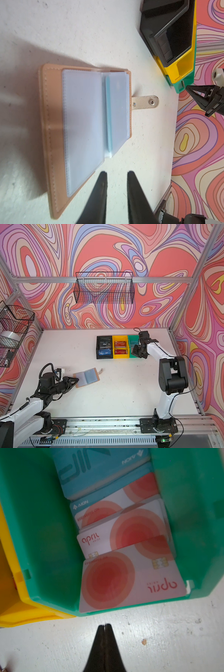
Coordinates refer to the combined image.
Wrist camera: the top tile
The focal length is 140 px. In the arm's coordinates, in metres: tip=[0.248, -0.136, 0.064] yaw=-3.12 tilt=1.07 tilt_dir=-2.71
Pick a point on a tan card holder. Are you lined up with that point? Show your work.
Tan card holder: at (51, 130)
Spot straight below the gripper: (76, 165)
Gap right in the image ≈ -0.022 m
Gap up in the image ≈ 0.034 m
Image right, in the arm's axes = (cos(yaw), sin(yaw)) = (cos(-3.12), sin(-3.12)) = (-1.000, -0.022)
Image up, in the arm's axes = (-sin(yaw), cos(yaw)) = (0.022, -1.000)
Move = gap right × image right + gap up × image up = -0.022 × (-1.000, -0.022) + 0.034 × (0.022, -1.000) = (0.023, -0.034) m
New position = tip + move = (0.248, -0.136) + (0.023, -0.034) = (0.271, -0.170) m
Length of the move = √(0.023² + (-0.034)²) = 0.041 m
Lined up (within 0.02 m)? 0.041 ≥ 0.02, so no
